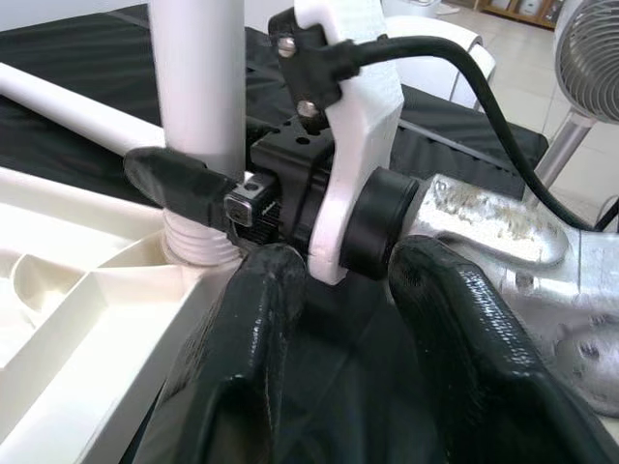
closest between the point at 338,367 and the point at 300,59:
The point at 300,59
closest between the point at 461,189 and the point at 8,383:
The point at 461,189
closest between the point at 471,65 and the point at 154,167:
The point at 471,65
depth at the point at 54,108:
32 cm
